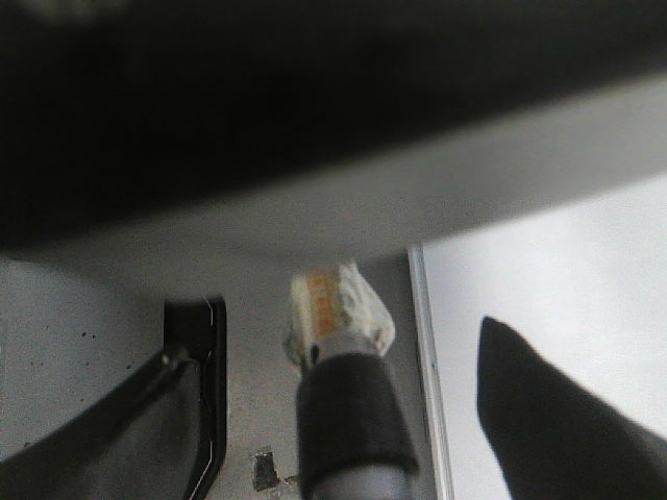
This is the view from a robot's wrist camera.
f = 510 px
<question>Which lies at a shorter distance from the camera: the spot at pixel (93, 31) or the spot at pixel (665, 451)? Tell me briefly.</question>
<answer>The closer one is the spot at pixel (665, 451).</answer>
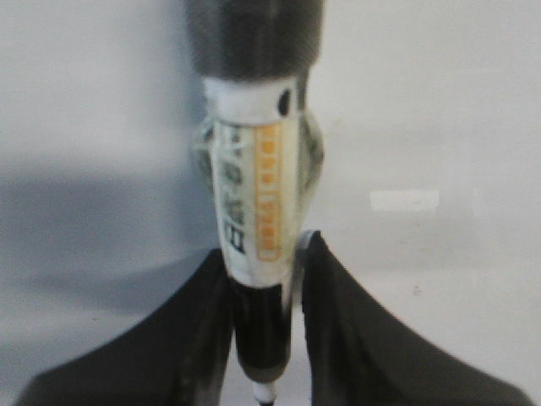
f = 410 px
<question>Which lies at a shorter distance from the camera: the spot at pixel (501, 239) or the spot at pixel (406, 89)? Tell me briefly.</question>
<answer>The closer one is the spot at pixel (406, 89).</answer>
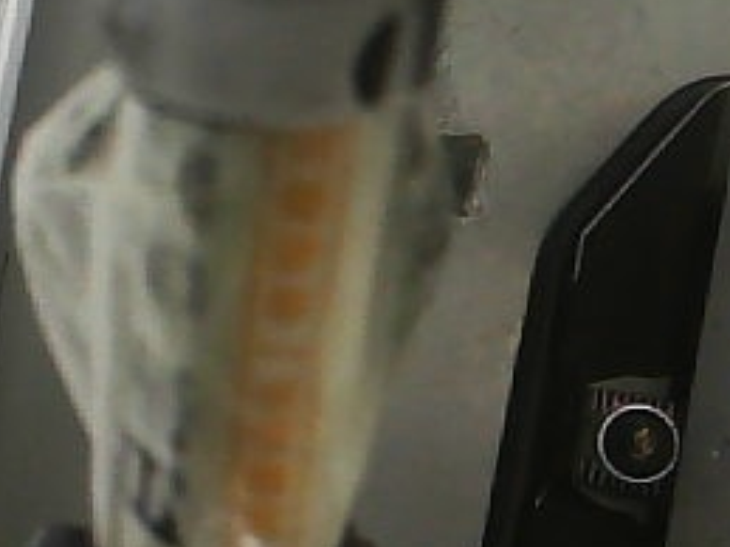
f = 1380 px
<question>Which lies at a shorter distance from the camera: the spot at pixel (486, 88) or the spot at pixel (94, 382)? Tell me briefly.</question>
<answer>The closer one is the spot at pixel (94, 382).</answer>
